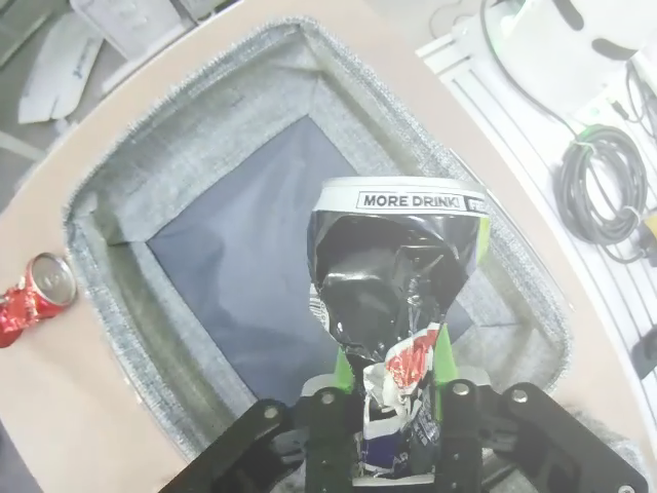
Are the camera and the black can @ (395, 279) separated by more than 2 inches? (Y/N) Y
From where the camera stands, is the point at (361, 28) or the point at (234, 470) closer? The point at (234, 470)
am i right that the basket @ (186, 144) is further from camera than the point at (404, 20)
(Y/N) N
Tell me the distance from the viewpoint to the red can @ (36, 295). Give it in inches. Approx. 9.4 inches
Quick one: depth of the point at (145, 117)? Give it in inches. Approx. 8.1 inches
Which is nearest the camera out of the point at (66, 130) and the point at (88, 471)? The point at (88, 471)
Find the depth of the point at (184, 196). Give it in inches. Approx. 10.4 inches
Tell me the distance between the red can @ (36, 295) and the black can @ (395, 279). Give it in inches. Approx. 11.7 inches
